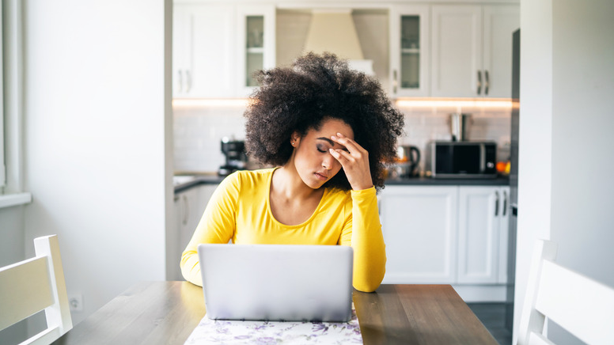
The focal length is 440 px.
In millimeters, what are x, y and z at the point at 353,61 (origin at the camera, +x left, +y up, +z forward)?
(-361, 869, 3414)

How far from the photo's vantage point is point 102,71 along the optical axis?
190cm

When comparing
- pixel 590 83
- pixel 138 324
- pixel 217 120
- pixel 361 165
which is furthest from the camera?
pixel 217 120

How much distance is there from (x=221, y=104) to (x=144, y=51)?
1881mm

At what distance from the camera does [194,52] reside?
11.4 ft

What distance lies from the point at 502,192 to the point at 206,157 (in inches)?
95.6

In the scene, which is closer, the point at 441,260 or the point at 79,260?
the point at 79,260

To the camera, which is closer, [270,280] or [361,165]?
[270,280]

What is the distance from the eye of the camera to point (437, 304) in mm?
1043

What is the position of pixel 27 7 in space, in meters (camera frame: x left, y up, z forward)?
(1.21, 0.72, 1.90)

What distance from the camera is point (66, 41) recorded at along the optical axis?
1893 millimetres

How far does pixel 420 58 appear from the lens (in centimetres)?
345

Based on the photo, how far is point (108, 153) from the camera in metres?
1.92

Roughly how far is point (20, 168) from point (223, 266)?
61.4 inches

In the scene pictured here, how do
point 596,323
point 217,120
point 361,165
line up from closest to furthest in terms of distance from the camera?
point 596,323
point 361,165
point 217,120

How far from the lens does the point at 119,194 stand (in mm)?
1935

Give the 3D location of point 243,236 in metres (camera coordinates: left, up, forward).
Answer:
(0.20, -0.20, 1.36)

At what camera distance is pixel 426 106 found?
3748mm

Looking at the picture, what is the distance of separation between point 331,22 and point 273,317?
3044mm

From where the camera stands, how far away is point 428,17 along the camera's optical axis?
11.3 feet

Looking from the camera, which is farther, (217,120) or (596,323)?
(217,120)

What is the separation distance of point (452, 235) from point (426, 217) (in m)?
0.23

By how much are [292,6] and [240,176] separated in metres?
2.44
